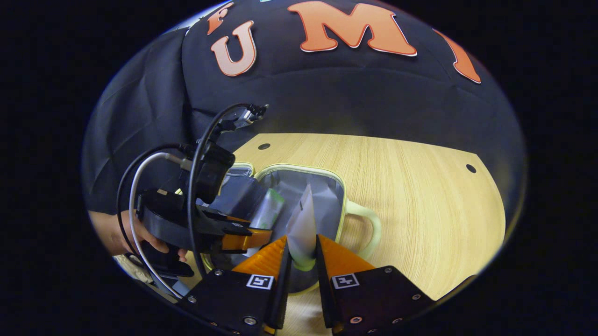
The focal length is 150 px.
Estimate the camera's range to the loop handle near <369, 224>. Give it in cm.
26.6
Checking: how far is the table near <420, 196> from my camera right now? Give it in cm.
28.1
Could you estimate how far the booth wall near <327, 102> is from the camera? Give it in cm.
47.4
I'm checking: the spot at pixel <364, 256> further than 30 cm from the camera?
No
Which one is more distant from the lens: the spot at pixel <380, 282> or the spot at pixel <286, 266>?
spot at pixel <286, 266>
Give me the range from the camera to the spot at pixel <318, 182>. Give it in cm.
32.6
